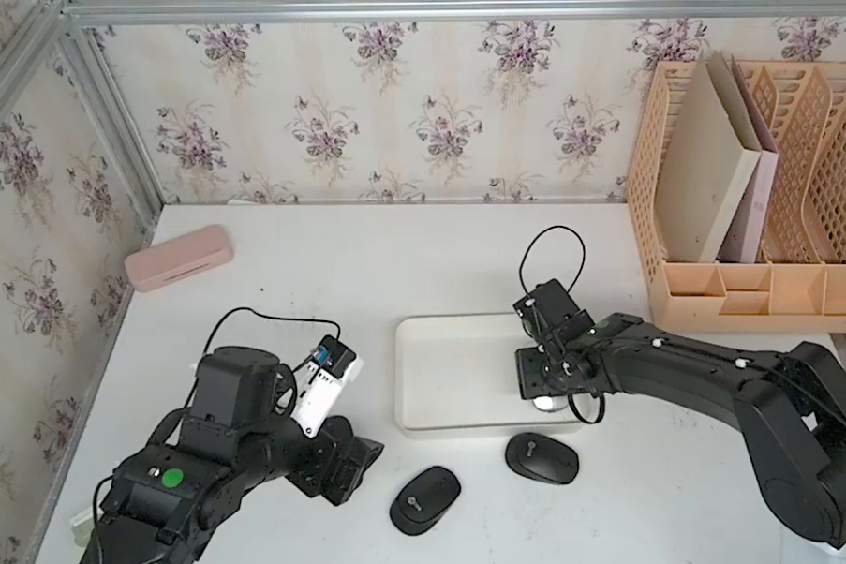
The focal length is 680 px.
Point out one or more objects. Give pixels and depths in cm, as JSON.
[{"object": "beige folder", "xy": [707, 154], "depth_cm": 100.9}, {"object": "pink pencil case", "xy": [164, 261], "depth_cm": 111.5}, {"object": "pink folder", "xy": [745, 243], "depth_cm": 100.6}]
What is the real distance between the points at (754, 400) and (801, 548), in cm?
15.0
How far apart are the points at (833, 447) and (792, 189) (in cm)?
70.9
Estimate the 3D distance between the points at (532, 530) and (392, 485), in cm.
18.9
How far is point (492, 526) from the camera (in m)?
0.87
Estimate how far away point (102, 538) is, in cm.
48.3
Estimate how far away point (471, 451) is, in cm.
92.6
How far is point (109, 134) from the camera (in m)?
1.10
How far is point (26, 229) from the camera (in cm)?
91.5
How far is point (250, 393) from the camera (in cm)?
57.7
